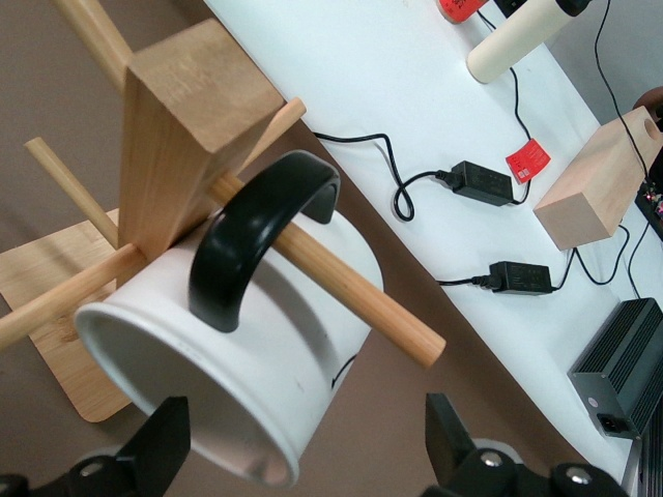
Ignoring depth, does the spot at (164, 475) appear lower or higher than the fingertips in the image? The spot at (164, 475) is lower in the image.
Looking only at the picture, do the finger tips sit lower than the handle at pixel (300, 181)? Yes.
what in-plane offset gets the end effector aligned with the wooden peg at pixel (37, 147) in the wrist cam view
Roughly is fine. 151mm left and 115mm up should do it.
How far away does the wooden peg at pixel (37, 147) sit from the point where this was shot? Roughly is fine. That's 216mm.
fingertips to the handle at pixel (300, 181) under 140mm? yes
